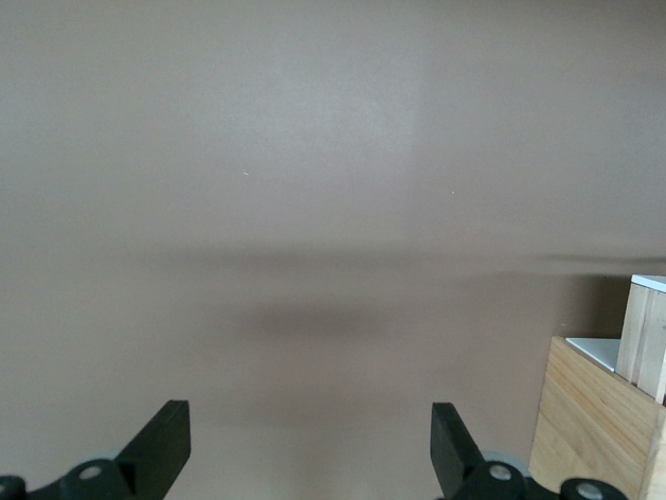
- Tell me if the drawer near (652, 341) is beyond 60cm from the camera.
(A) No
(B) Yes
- (A) No
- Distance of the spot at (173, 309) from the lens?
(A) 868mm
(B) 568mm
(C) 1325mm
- (B) 568mm
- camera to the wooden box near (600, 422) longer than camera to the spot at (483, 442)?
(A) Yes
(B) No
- (B) No
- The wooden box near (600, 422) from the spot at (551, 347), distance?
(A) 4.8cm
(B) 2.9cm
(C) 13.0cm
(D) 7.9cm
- (C) 13.0cm
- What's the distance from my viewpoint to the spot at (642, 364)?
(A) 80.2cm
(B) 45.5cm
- (B) 45.5cm
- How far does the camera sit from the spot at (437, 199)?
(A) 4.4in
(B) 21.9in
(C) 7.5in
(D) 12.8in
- (B) 21.9in
